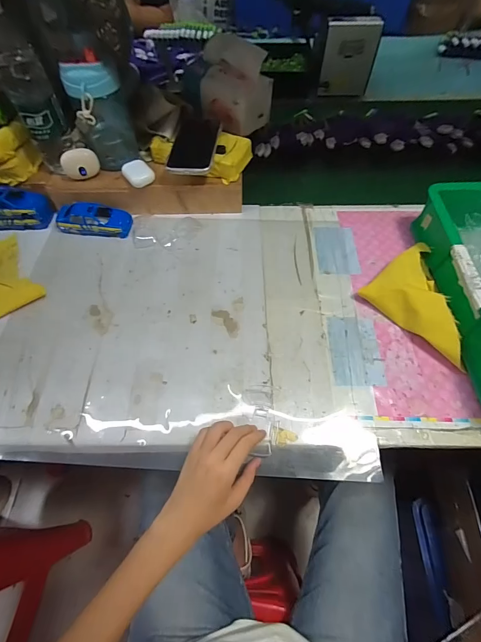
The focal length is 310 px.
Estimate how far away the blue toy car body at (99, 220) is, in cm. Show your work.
Edge pixels: (56, 216), (133, 222)
Physical size: about 13.9 cm
Size in pixels = sqrt((133 - 56)^2 + (222 - 216)^2) = 77 px
Depth = focal length * physical size / size in pixels = 310 * 13.9 / 77 = 56.0 cm
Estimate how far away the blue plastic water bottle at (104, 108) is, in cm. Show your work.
Edge pixels: (83, 58), (121, 169)
Physical size: about 19.5 cm
Size in pixels = sqrt((121 - 83)^2 + (169 - 58)^2) = 117 px
Depth = focal length * physical size / size in pixels = 310 * 19.5 / 117 = 51.7 cm
